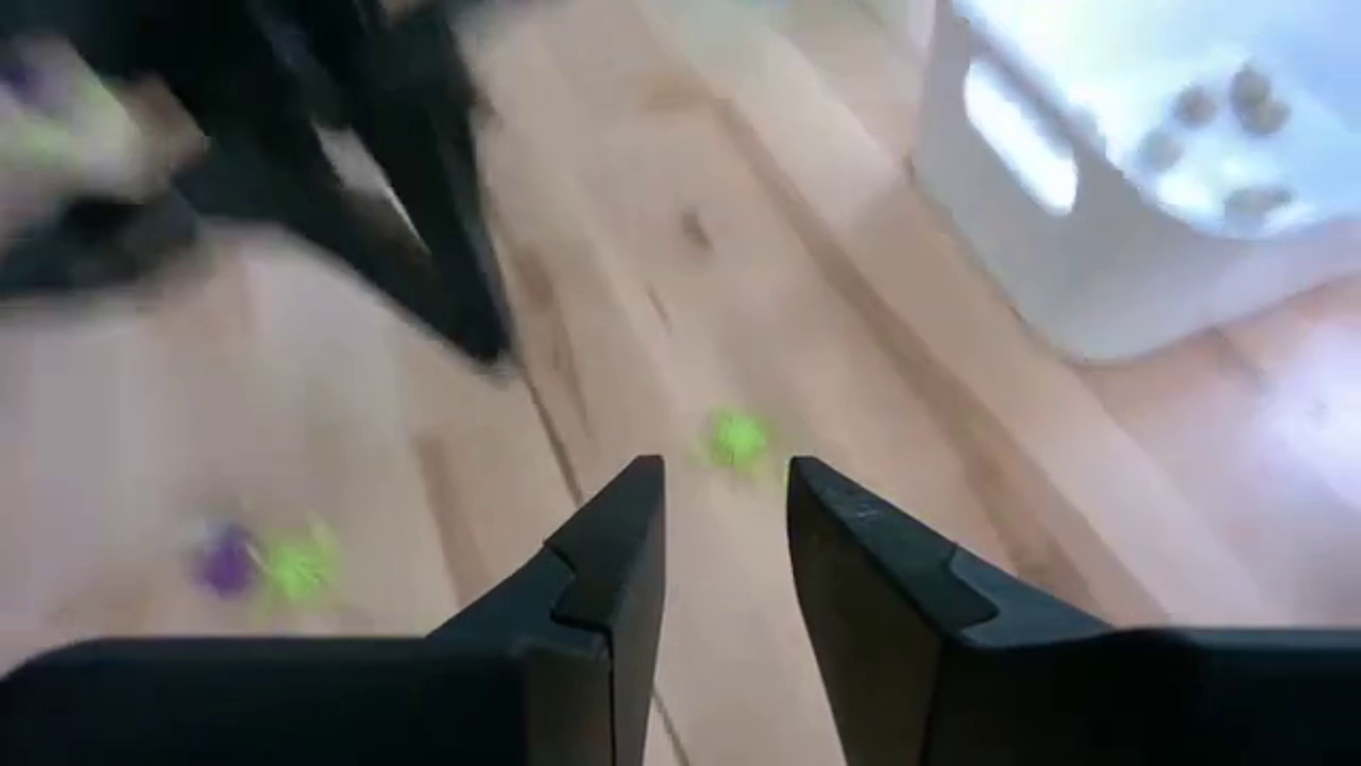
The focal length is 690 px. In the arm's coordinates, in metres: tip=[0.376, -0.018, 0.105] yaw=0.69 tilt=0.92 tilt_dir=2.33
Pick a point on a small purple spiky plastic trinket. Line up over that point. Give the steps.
Small purple spiky plastic trinket: pixel (224, 567)
Going straight down, the gripper lands at: (747, 638)
Gap right in the image ≈ -0.165 m
Gap up in the image ≈ 0.022 m
Image right, in the arm's axes = (cos(yaw), sin(yaw)) = (cos(0.69), sin(0.69)) = (0.771, 0.637)
Image up, in the arm's axes = (-sin(yaw), cos(yaw)) = (-0.637, 0.771)
Move = gap right × image right + gap up × image up = -0.165 × (0.771, 0.637) + 0.022 × (-0.637, 0.771) = (-0.141, -0.088) m
New position = tip + move = (0.376, -0.018) + (-0.141, -0.088) = (0.235, -0.106) m
Distance to move = √((-0.141)² + (-0.088)²) = 0.166 m
Already lined up (within 0.02 m)? 0.166 ≥ 0.02, so no
